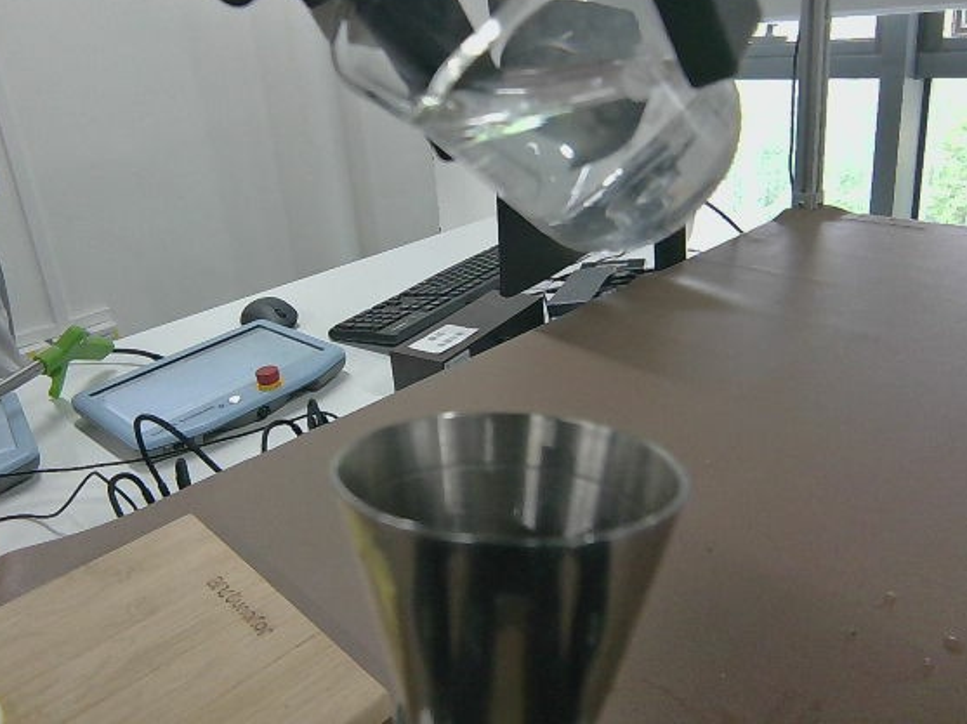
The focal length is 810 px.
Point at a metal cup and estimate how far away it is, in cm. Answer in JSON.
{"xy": [499, 589], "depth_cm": 9.2}
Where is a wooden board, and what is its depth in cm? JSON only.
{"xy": [167, 629], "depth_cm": 47.6}
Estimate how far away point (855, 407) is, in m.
0.66
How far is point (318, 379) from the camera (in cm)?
102.0
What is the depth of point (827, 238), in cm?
106.1
